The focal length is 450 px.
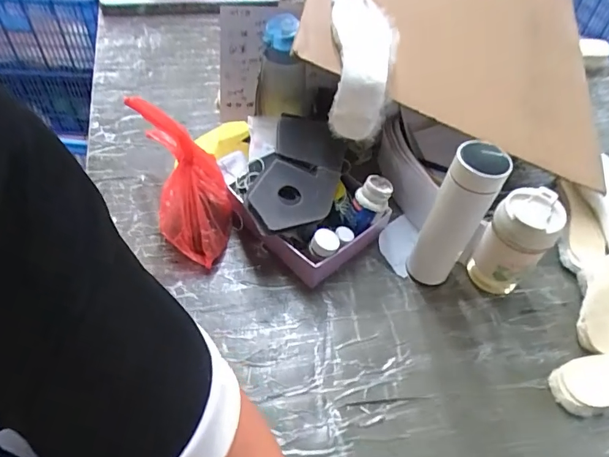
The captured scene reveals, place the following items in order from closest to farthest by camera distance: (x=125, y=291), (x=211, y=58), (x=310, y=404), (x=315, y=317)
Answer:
1. (x=125, y=291)
2. (x=310, y=404)
3. (x=315, y=317)
4. (x=211, y=58)

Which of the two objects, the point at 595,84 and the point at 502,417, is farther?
the point at 595,84

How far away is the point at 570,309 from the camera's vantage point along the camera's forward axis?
66.7 cm

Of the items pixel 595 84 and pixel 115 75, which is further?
pixel 595 84

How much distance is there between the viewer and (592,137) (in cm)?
98.0

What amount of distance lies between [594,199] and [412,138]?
308 mm

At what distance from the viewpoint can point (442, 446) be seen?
1.738 feet

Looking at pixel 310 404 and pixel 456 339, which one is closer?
pixel 310 404

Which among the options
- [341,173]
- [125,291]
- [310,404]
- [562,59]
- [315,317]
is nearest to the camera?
[125,291]

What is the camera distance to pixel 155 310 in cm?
25.5

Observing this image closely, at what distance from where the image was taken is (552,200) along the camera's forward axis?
1.922 feet

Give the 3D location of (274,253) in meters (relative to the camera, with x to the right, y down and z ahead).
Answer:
(-0.045, 0.038, 0.678)

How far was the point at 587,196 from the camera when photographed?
0.73m

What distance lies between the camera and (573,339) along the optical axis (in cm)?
62.7

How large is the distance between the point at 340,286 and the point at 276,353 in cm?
14.1

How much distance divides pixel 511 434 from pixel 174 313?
1.576 ft

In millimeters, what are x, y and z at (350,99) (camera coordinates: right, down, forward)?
(64, -178, 617)

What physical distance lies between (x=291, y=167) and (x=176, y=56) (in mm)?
458

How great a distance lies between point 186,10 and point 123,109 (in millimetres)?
357

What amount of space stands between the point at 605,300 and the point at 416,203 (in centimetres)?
29.2

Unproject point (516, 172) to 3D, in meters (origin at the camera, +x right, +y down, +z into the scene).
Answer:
(0.403, -0.107, 0.851)

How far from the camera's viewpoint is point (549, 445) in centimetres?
53.8

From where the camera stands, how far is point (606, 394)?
571mm
